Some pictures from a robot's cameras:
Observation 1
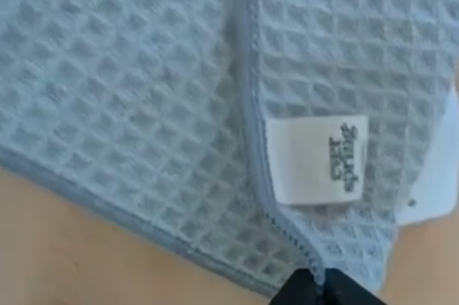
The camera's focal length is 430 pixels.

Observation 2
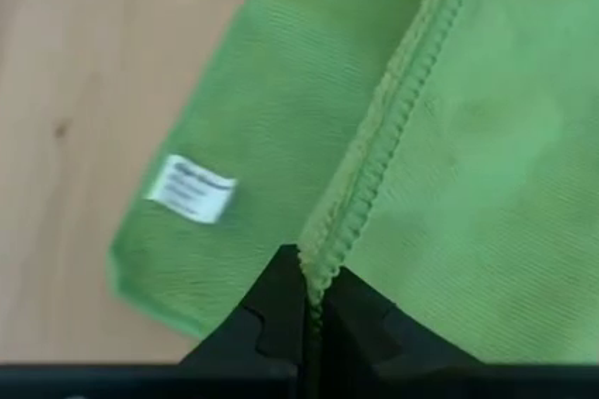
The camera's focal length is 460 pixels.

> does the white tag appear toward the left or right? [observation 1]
right
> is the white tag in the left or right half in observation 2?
left
